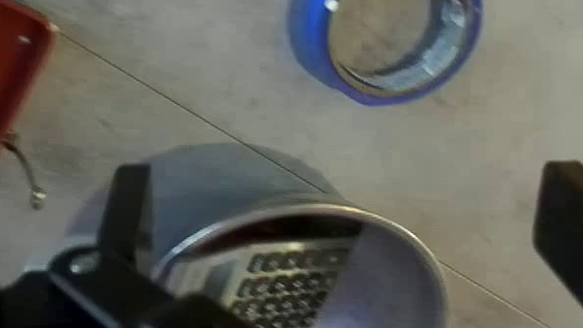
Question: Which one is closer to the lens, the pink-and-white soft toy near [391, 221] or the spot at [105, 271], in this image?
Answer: Not in the image

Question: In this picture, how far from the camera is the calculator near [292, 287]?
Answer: Approx. 18.0 in

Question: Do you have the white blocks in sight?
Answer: Nope

